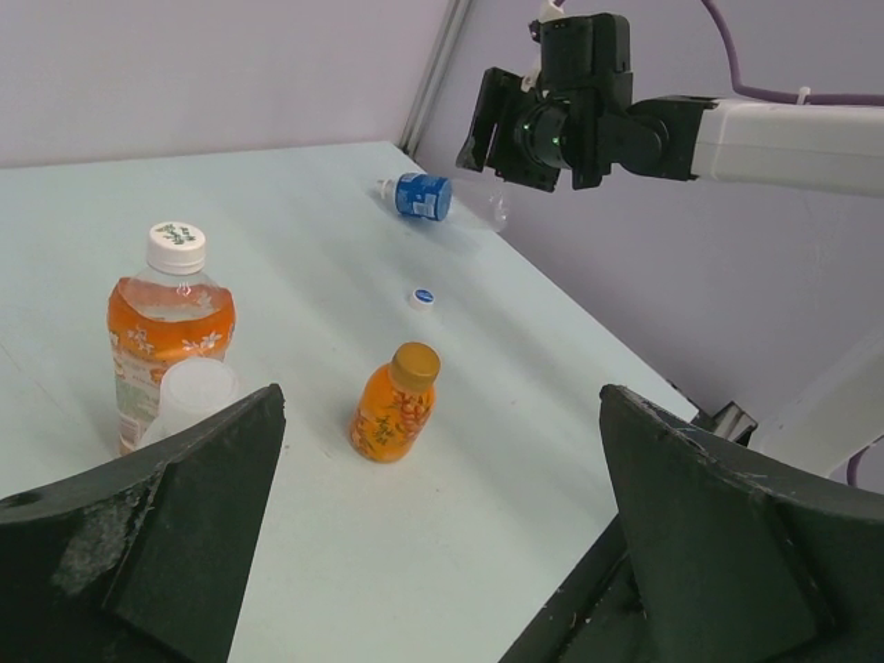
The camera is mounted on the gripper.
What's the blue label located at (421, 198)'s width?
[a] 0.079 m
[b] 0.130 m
[a] 0.079 m
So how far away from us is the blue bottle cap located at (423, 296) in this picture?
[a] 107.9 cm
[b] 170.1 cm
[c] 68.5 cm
[c] 68.5 cm
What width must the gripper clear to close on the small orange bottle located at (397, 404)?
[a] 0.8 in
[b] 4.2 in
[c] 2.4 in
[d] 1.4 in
[c] 2.4 in
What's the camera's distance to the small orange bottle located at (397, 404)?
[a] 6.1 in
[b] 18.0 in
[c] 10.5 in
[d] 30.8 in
[b] 18.0 in
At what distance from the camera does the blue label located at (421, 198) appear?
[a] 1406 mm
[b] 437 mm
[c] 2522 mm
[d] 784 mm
[d] 784 mm
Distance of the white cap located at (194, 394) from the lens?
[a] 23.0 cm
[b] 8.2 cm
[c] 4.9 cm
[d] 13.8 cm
[a] 23.0 cm
